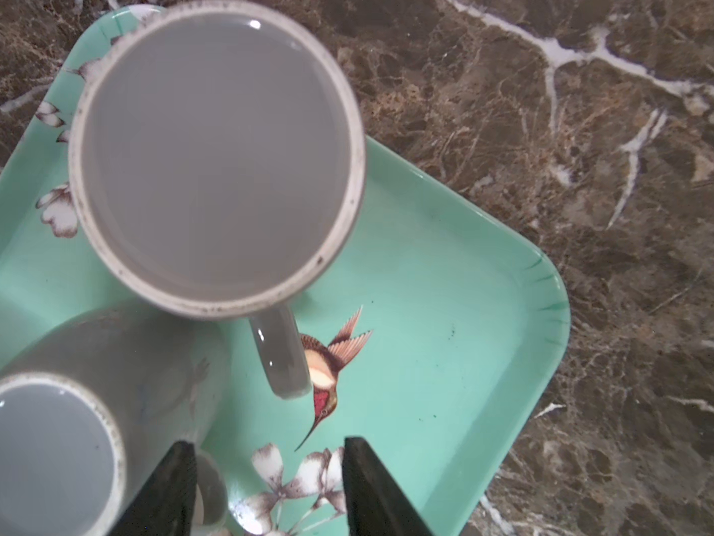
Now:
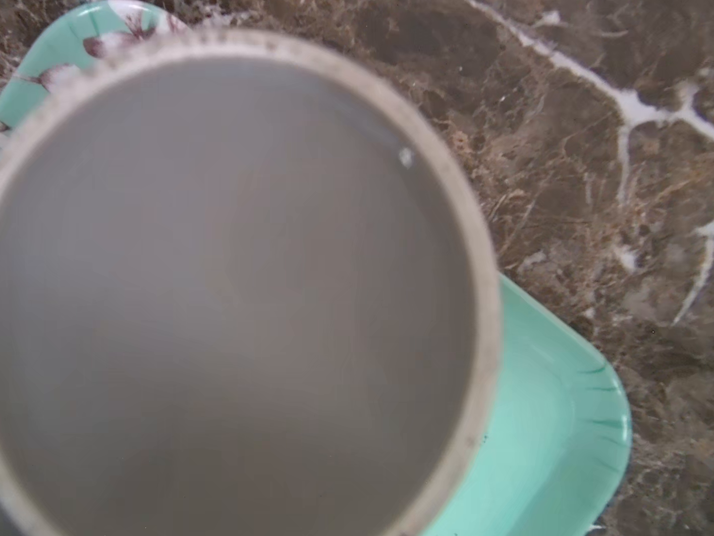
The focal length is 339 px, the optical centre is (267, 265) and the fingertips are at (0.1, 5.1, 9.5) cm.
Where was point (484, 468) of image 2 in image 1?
[456, 360]
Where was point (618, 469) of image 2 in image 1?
[561, 343]
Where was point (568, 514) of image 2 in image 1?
[524, 383]
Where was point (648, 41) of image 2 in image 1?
out of view
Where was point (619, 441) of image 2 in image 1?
[560, 319]
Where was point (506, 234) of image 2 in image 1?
[457, 164]
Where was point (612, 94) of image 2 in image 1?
[536, 43]
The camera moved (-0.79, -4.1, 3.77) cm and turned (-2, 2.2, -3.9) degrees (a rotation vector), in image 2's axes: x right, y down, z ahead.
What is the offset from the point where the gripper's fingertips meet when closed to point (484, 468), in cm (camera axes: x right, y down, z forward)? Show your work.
Match in image 1: (456, 360)
Lens distortion: small
Without the rotation = (456, 360) rotated by (2, -2.2, 3.9) degrees = (431, 357)
Shift in y = 357 - 468 = -111 px
Pixels from centre = 357 - 265 = 92 px
Depth = (focal length * move down - pixels from centre * move ahead) / shift = (339 * (-4.1) - 92 * 3.77) / (-111) = (-1389.9 - 346.84) / (-111) = -1736.74 / (-111) = 15.6 cm
Right of the camera ~ 9.9 cm
Down from the camera ~ 8.7 cm
From the fingertips = (right, down, depth) - fingertips = (9.9, 8.7, 15.6) - (0.1, 5.1, 9.5) = (9.8, 3.6, 6.1) cm
If I closed now, would that point be between the fingertips? no
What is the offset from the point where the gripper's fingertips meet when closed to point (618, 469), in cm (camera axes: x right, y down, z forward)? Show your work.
Match in image 1: (561, 343)
Lens distortion: small
Without the rotation = (561, 343) rotated by (2, -2.2, 3.9) degrees = (531, 347)
Shift in y = 347 - 469 = -122 px
Pixels from centre = 347 - 265 = 82 px
Depth = (focal length * move down - pixels from centre * move ahead) / shift = (339 * (-4.1) - 82 * 3.77) / (-122) = (-1389.9 - 309.14) / (-122) = -1699.04 / (-122) = 13.9 cm
Right of the camera ~ 14.4 cm
Down from the camera ~ 7.8 cm
From the fingertips = (right, down, depth) - fingertips = (14.4, 7.8, 13.9) - (0.1, 5.1, 9.5) = (14.3, 2.7, 4.4) cm
If I closed now, would that point be between the fingertips? no
